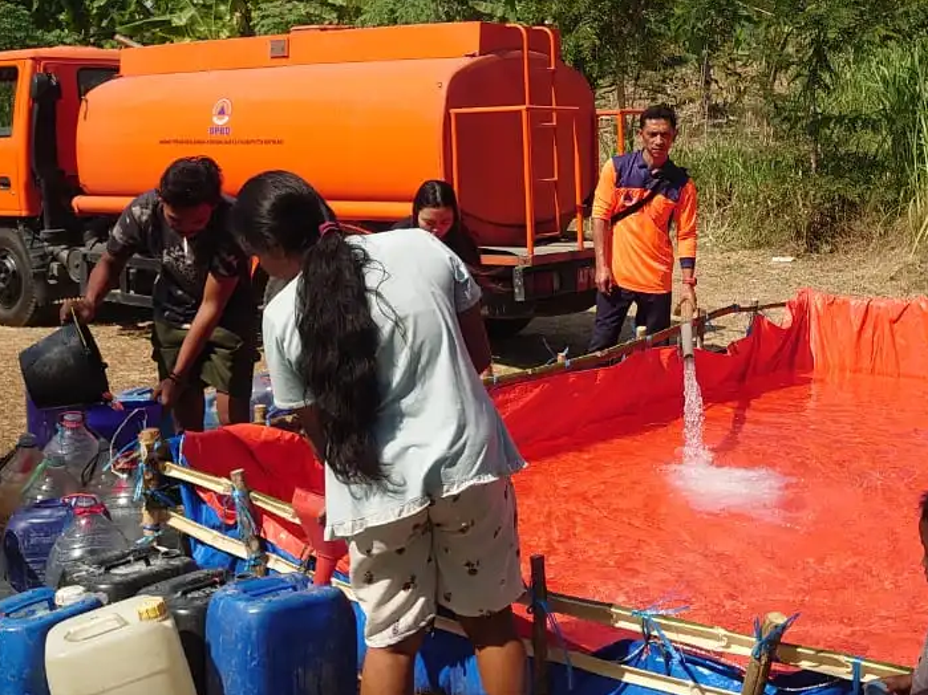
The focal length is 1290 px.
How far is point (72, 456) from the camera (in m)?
5.109
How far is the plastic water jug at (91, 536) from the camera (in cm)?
439.1
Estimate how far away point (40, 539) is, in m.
4.547
